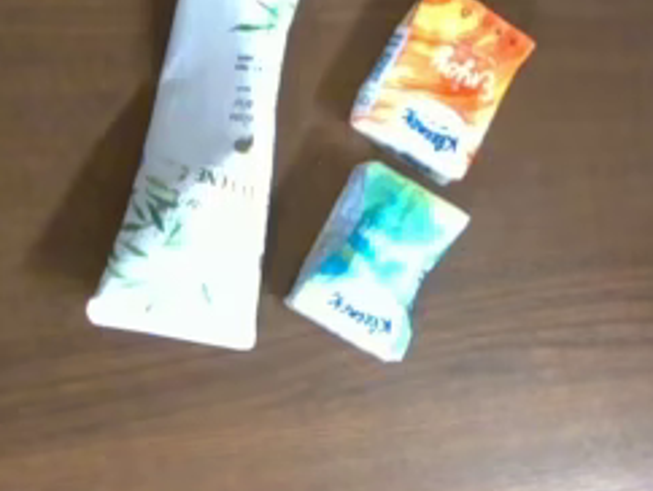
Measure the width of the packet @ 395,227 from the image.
roughly 4.5 cm
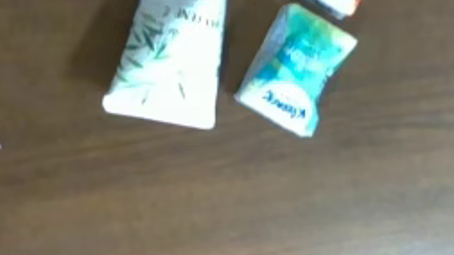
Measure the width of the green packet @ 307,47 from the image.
roughly 4.8 cm
